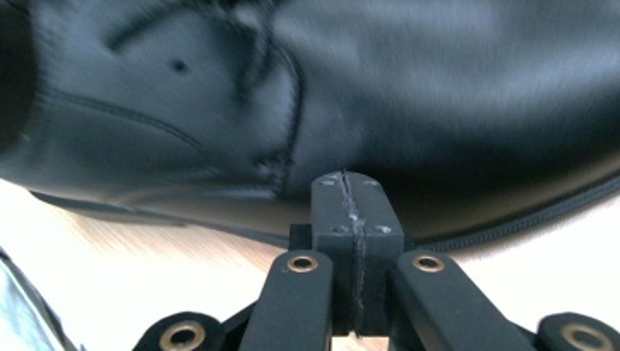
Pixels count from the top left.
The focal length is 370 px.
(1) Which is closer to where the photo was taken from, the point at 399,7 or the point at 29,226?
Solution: the point at 399,7
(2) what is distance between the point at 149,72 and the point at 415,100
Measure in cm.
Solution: 8.2 centimeters
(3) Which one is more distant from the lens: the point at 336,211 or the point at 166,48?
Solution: the point at 166,48
